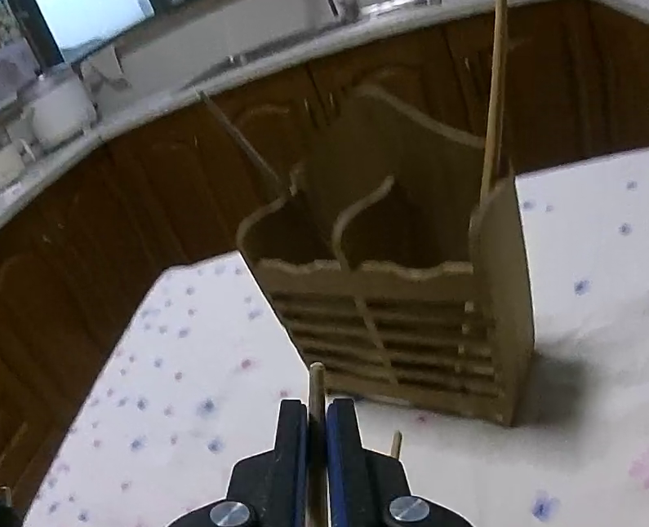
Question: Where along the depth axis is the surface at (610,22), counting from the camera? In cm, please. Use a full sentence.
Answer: From where the picture was taken, the surface at (610,22) is about 80.0 cm away.

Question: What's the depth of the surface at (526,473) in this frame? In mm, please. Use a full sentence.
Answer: From the viewpoint of this photo, the surface at (526,473) is 237 mm away.

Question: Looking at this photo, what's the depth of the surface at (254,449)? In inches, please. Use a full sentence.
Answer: Along the camera's viewing axis, the surface at (254,449) is 12.6 in out.

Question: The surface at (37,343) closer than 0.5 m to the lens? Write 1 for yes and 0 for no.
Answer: 0

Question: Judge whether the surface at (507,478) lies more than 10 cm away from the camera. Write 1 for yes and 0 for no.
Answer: 1

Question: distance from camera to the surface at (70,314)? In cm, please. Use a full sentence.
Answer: The surface at (70,314) is at a depth of 121.4 cm.

